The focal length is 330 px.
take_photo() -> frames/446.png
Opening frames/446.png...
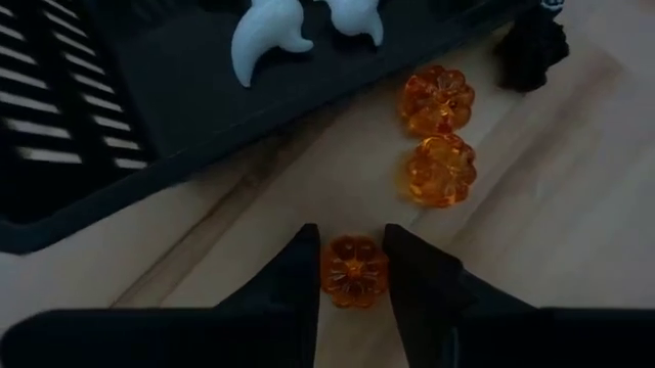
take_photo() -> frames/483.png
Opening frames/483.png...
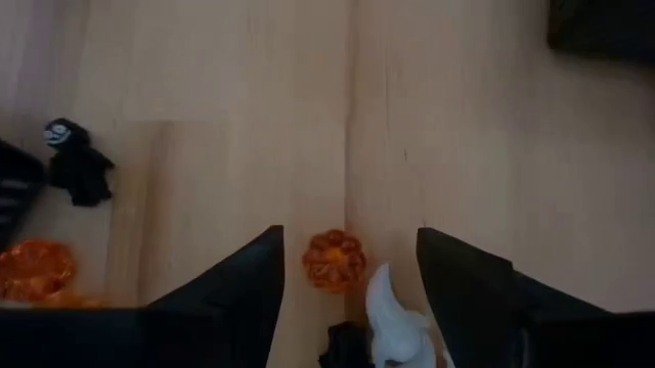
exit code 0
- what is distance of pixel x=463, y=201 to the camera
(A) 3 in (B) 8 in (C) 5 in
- (C) 5 in
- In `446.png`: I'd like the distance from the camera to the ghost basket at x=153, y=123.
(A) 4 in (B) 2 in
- (A) 4 in
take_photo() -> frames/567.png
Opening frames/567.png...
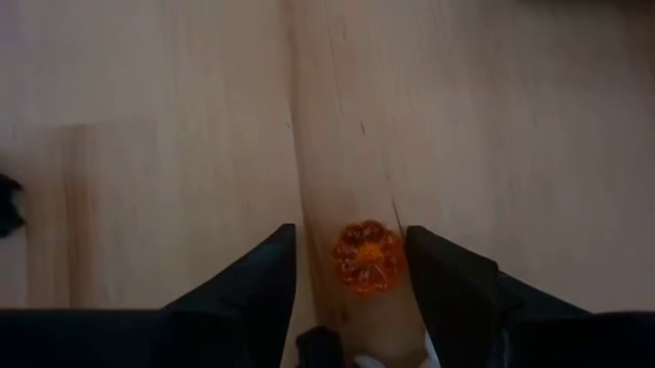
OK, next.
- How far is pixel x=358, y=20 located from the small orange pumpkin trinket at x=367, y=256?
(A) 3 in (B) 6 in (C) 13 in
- (A) 3 in
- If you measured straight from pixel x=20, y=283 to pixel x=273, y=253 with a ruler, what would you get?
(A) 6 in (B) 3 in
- (B) 3 in
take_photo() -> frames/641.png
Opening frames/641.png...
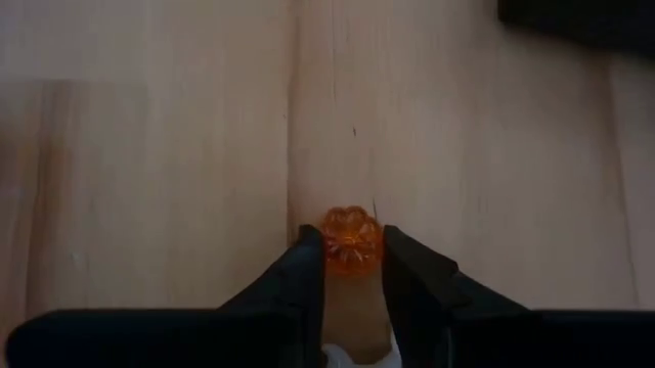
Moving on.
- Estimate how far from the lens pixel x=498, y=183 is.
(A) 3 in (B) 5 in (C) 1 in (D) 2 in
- (B) 5 in
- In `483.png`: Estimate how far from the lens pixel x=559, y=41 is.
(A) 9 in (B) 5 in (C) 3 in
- (B) 5 in
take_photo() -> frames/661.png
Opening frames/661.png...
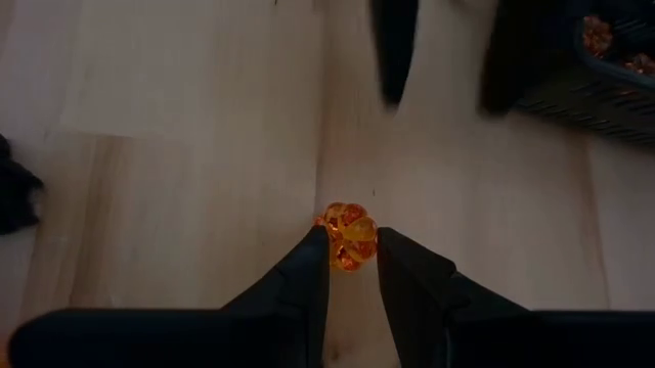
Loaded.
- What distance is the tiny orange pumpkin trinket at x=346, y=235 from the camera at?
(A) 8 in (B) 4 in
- (B) 4 in
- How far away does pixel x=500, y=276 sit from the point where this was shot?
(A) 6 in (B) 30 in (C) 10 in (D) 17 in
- (A) 6 in
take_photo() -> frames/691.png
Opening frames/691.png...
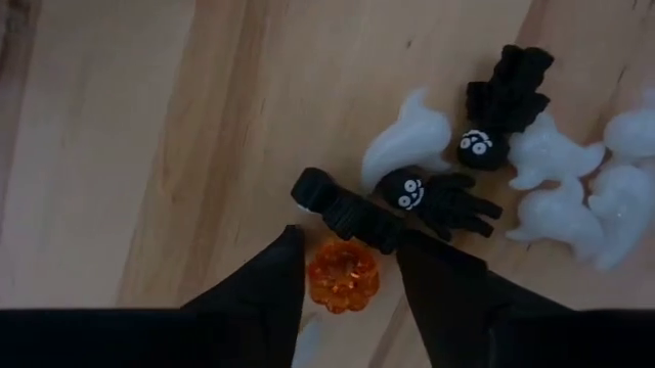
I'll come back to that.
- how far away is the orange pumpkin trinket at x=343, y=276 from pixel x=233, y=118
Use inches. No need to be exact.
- 2 in
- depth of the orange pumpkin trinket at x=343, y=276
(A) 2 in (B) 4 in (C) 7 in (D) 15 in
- (B) 4 in
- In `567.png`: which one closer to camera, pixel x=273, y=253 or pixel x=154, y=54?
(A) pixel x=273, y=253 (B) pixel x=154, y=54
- (A) pixel x=273, y=253
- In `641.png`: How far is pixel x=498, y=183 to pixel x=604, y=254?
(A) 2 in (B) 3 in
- (A) 2 in
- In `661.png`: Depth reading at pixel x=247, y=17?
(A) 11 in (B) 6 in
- (B) 6 in
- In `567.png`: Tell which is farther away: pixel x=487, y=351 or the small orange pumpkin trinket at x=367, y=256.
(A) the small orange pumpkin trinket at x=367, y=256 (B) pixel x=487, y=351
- (A) the small orange pumpkin trinket at x=367, y=256
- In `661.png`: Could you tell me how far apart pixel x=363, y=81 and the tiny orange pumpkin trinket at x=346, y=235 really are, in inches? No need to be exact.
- 3 in
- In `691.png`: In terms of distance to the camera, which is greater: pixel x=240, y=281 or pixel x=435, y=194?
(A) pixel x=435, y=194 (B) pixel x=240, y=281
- (A) pixel x=435, y=194
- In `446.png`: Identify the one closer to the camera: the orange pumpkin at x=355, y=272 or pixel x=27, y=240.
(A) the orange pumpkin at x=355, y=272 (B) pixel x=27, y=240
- (B) pixel x=27, y=240
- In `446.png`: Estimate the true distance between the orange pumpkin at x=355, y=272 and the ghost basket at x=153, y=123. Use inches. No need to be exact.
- 3 in
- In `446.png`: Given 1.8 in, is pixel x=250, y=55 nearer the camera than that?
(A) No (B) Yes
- (A) No
